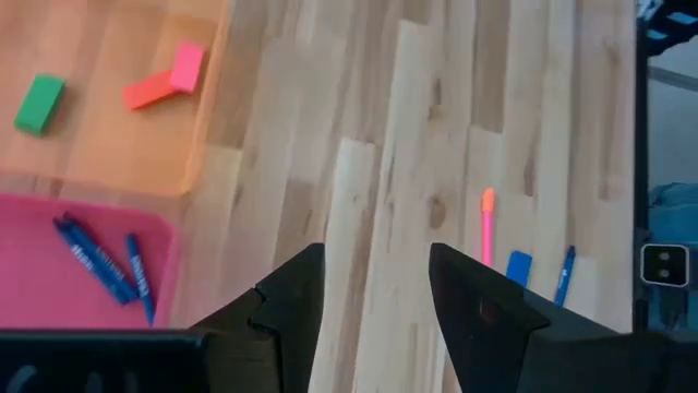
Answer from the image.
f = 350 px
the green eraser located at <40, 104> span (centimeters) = 5
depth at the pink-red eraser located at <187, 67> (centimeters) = 31
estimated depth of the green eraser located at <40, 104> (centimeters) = 28
